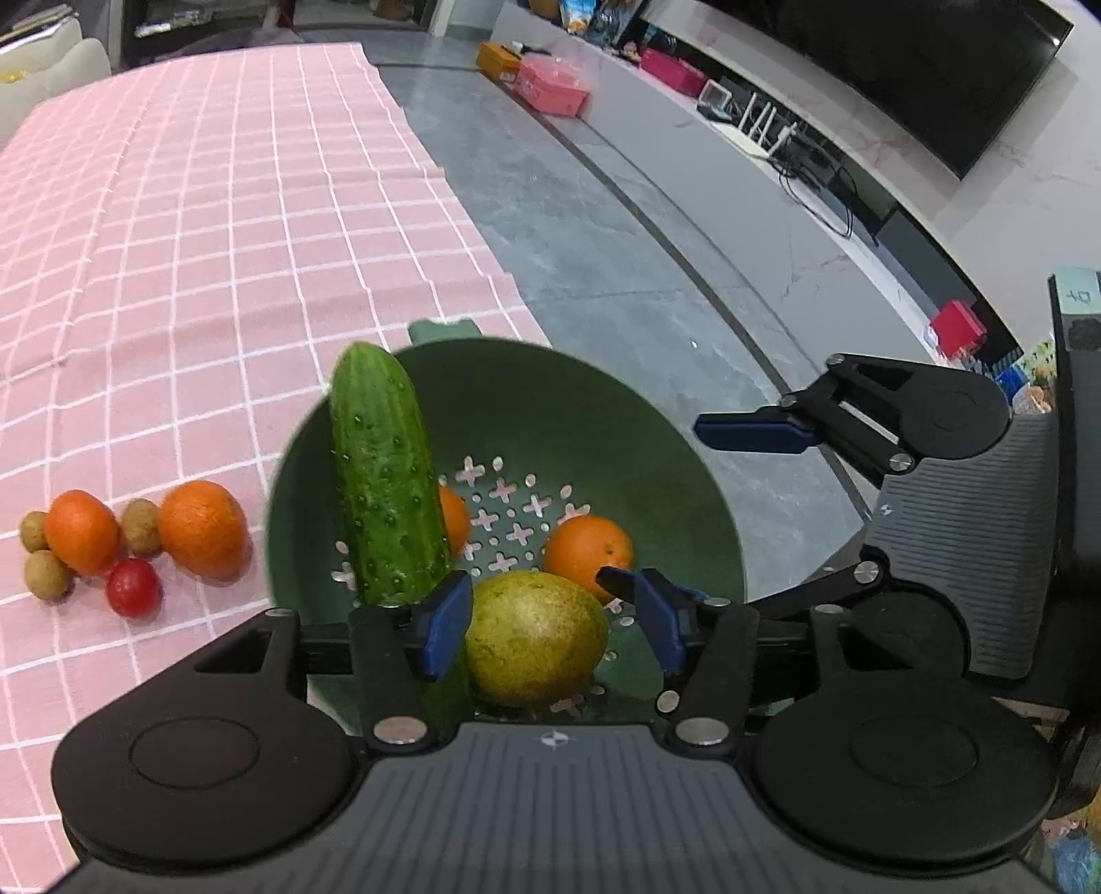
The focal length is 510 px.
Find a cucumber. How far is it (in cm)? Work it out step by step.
Position in the image: (382, 474)
Endpoints: (338, 481), (433, 464)
Span in pixels = √((433 - 338)² + (481 - 464)²) = 97 px
Actual span ≈ 3.5 cm
Depth = focal length · actual span / span in pixels = 510 · 3.5 / 97 = 18.4 cm
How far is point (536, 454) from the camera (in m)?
0.283
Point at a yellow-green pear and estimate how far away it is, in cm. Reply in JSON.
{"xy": [537, 635], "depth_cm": 18.9}
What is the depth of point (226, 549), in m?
0.185
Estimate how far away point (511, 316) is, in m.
0.363
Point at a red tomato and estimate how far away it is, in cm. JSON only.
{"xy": [133, 587], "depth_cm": 16.5}
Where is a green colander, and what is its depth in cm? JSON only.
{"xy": [639, 440], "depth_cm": 25.6}
